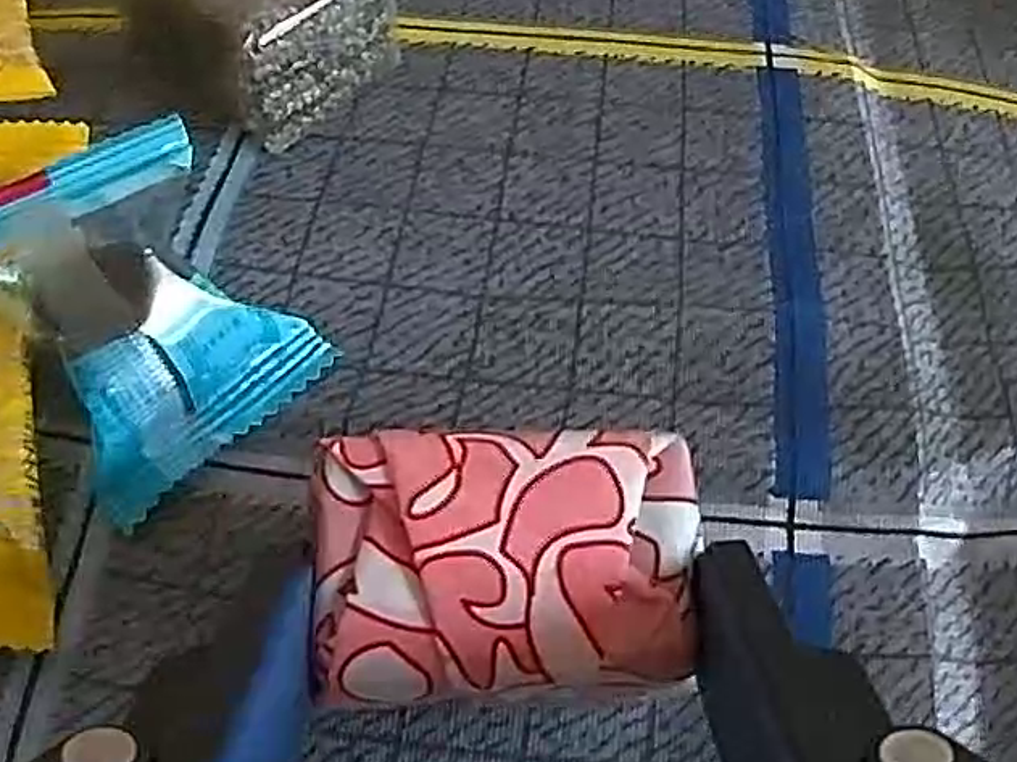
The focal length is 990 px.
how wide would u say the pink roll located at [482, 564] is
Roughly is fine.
3cm
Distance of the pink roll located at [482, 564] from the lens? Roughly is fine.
11cm
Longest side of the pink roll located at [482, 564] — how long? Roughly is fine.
4cm
